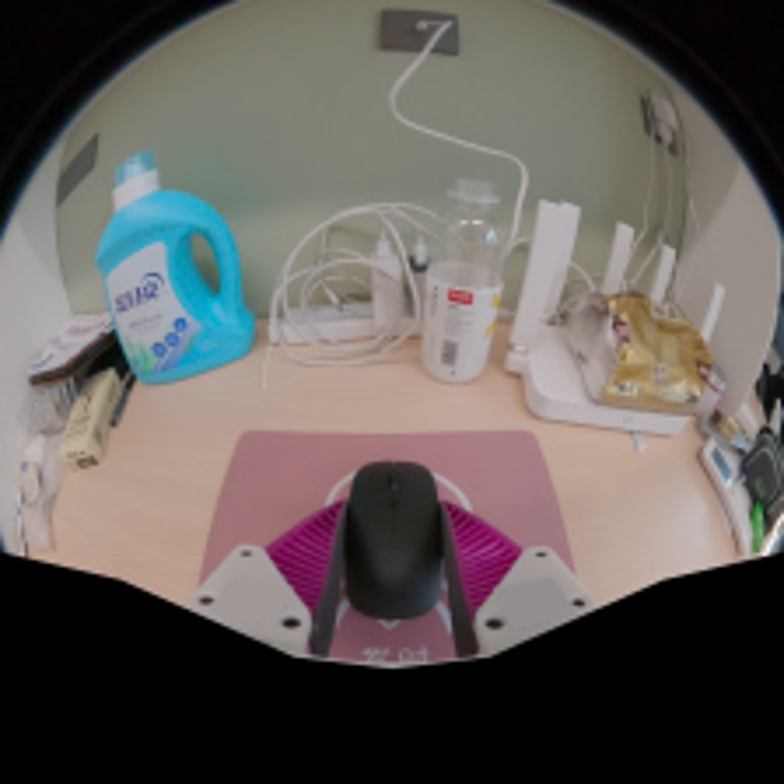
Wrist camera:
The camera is 199 millimeters above the table.
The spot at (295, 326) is 24 millimeters above the table.
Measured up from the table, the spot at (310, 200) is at 155 millimeters.
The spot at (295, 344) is 0 millimeters above the table.
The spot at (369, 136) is 231 millimeters above the table.
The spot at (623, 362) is 75 millimeters above the table.
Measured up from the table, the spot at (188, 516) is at 0 millimeters.
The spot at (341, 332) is 15 millimeters above the table.
